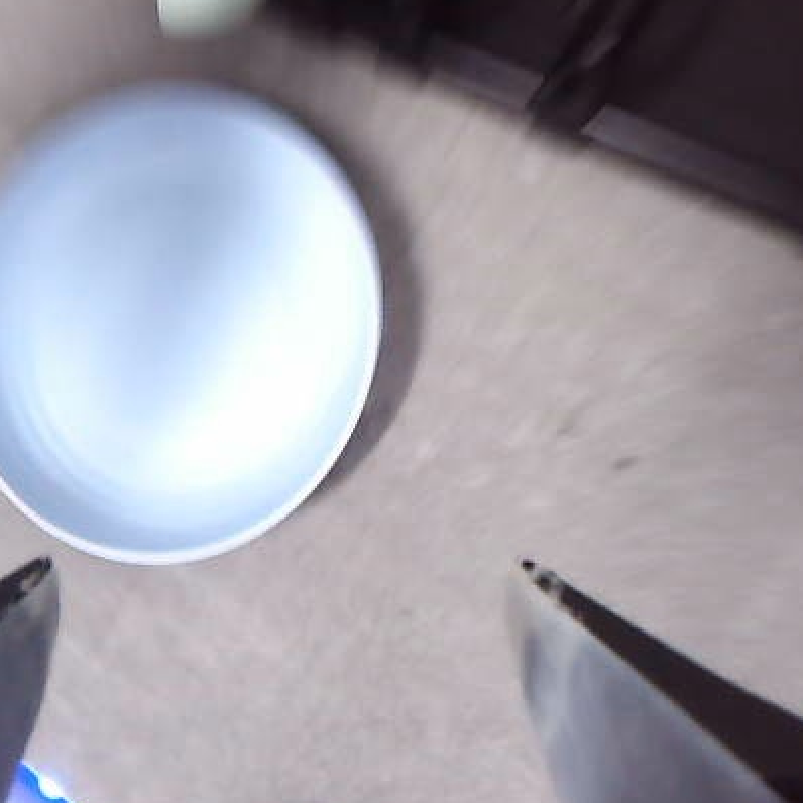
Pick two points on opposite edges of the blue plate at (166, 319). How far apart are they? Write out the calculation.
True size ≈ 21.9 cm
Opposite edges: (164, 81), (164, 563)
Apparent size = 563 - 81 = 482 px
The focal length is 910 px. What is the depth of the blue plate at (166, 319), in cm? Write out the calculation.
Depth = focal length * true size / apparent size = 910 * 21.9 / 482 = 41.3 cm
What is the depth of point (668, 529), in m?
0.339
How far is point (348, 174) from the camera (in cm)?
38.9
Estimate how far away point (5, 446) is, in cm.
40.3
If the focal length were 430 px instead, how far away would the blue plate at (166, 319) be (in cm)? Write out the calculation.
Depth = focal length * true size / apparent size = 430 * 21.9 / 482 = 19.5 cm
